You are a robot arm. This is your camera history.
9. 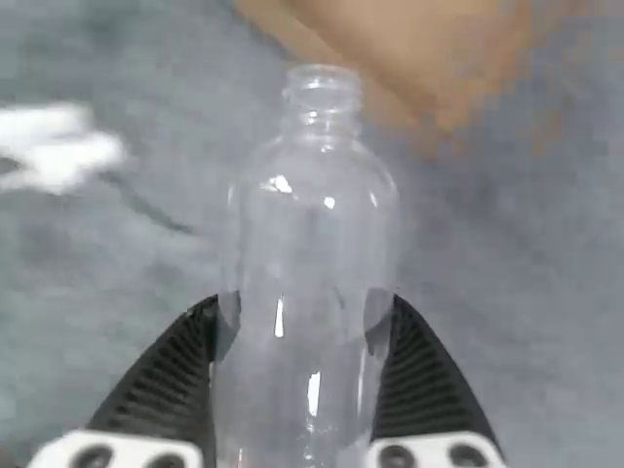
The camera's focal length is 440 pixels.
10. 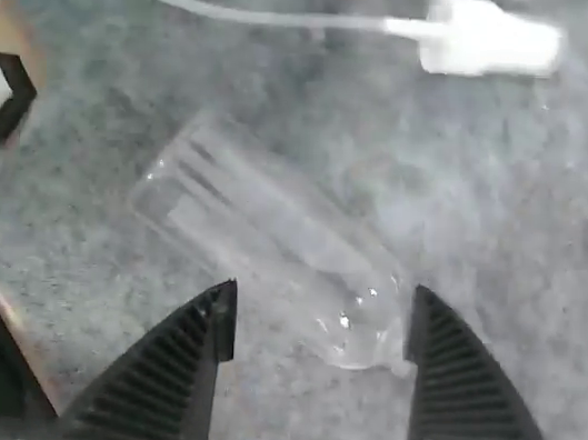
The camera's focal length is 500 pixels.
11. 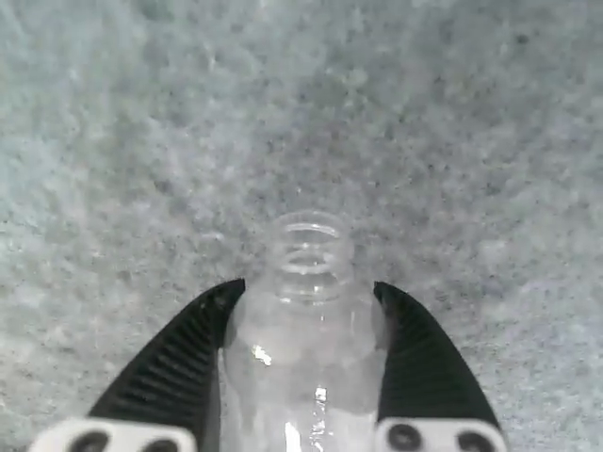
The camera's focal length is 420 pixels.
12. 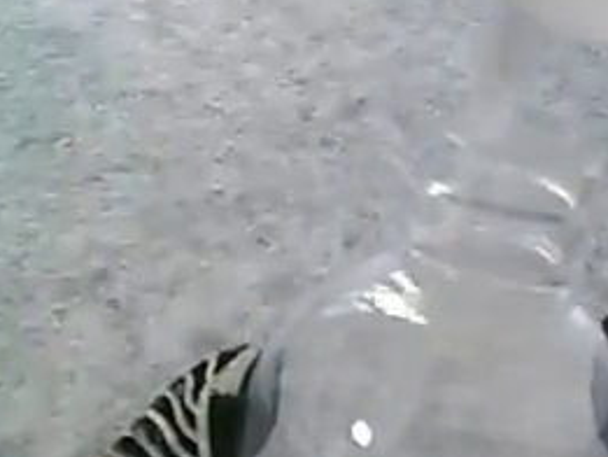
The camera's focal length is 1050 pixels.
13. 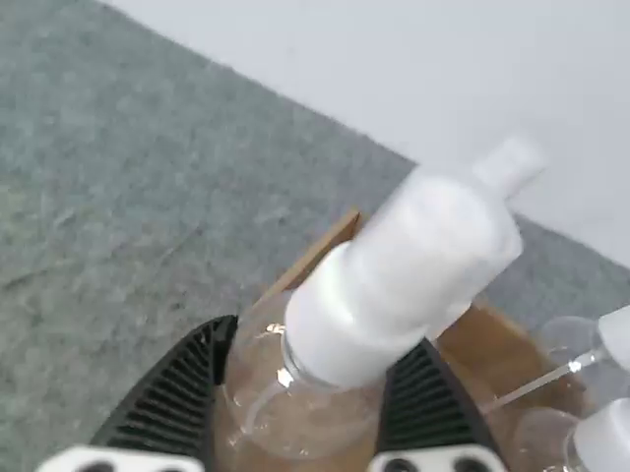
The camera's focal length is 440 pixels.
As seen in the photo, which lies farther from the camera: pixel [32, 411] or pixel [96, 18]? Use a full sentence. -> From the camera's viewpoint, the farther of pixel [32, 411] and pixel [96, 18] is pixel [96, 18].
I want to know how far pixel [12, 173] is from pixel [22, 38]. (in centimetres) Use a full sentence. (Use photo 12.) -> The real-world distance between pixel [12, 173] and pixel [22, 38] is approximately 8.2 cm.
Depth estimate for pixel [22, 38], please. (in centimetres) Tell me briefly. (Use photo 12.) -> The photo places pixel [22, 38] at a depth of 38.4 cm.
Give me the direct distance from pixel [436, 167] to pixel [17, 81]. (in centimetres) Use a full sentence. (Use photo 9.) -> The direct distance between pixel [436, 167] and pixel [17, 81] works out to 22.4 cm.
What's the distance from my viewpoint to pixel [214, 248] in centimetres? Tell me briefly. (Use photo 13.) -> The camera is separated from pixel [214, 248] by 32.7 cm.
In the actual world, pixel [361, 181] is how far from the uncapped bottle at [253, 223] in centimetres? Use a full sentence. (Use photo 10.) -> The distance separating pixel [361, 181] and the uncapped bottle at [253, 223] is roughly 4.1 cm.
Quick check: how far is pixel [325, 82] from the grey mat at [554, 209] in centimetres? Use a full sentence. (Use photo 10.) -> A straight line from pixel [325, 82] to the grey mat at [554, 209] would be 9.5 cm long.
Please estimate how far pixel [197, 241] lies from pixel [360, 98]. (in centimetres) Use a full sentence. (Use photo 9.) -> Measured point to point, pixel [197, 241] and pixel [360, 98] are 11.9 cm apart.
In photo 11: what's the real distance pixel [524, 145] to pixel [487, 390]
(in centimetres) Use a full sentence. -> The real-world distance between pixel [524, 145] and pixel [487, 390] is approximately 9.4 cm.
